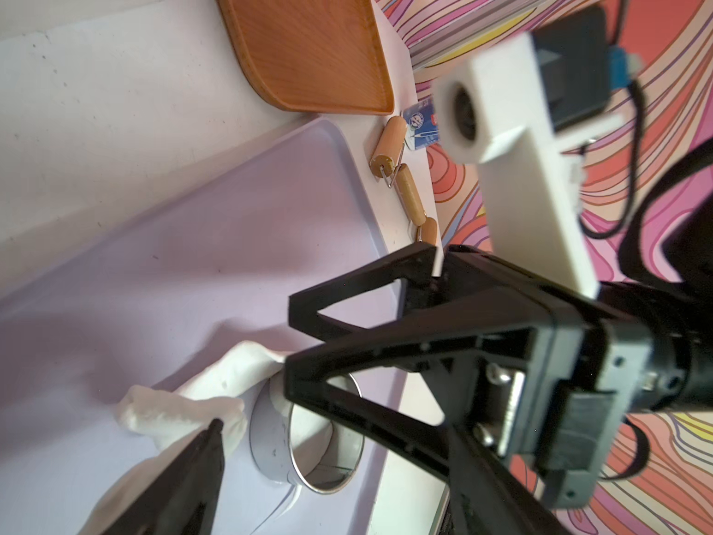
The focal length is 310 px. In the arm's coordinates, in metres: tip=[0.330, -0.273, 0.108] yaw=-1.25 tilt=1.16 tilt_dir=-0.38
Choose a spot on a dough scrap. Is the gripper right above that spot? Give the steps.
Dough scrap: pixel (194, 405)
Where the gripper would land: (170, 426)
Offset right in the image: about -0.004 m
Offset up in the image: about 0.009 m
Image right, in the arm's axes = (cos(yaw), sin(yaw)) = (cos(-1.25), sin(-1.25)) = (0.315, -0.949)
Image up, in the arm's axes = (-sin(yaw), cos(yaw)) = (0.949, 0.315)
Move = offset right * image right + offset up * image up = -0.004 * (0.315, -0.949) + 0.009 * (0.949, 0.315) = (0.007, 0.007) m
New position = tip + move = (0.330, -0.273) + (0.007, 0.007) = (0.337, -0.266) m
Length of the move = sqrt(0.007^2 + 0.007^2) = 0.010 m
Lined up (within 0.02 m)? 0.010 < 0.02, so yes
